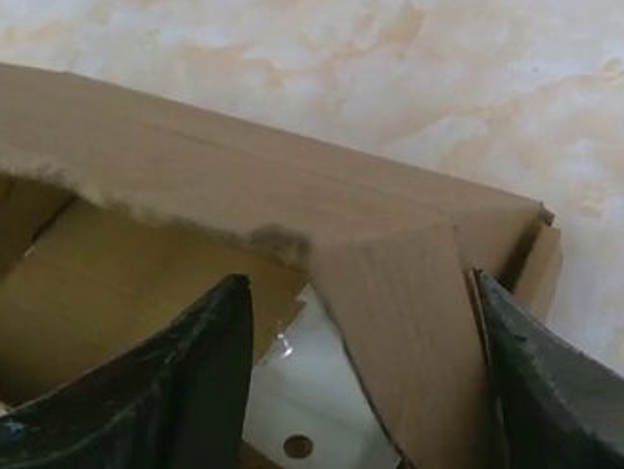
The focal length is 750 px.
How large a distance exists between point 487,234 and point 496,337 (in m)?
0.084

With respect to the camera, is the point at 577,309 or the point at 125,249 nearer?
the point at 577,309

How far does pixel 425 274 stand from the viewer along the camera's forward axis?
0.111 metres

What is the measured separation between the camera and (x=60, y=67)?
32.4 centimetres

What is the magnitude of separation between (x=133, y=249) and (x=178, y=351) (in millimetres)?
175

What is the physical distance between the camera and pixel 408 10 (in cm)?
27.9

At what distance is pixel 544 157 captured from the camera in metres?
0.242

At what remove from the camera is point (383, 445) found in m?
0.224

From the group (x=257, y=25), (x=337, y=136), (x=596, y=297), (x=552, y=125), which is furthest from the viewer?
(x=257, y=25)

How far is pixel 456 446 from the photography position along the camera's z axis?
114 millimetres

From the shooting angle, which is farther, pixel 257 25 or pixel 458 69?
pixel 257 25

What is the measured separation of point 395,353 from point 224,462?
35mm

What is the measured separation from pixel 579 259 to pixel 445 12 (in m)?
0.107

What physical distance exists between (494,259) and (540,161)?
0.060 meters

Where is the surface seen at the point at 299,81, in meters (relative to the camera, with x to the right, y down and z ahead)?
(-0.004, -0.058, 0.283)

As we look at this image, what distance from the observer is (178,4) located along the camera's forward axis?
0.316m

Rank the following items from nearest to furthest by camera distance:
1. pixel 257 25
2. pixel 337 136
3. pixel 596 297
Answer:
pixel 596 297 < pixel 337 136 < pixel 257 25

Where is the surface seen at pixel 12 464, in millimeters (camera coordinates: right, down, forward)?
(-24, 18, 63)

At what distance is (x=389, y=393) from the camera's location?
4.07 inches

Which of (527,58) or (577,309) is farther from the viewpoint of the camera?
(527,58)

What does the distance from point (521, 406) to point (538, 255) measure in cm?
12.2

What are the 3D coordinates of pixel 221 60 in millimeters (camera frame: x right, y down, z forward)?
(-36, -69, 298)

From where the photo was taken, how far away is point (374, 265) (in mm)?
101
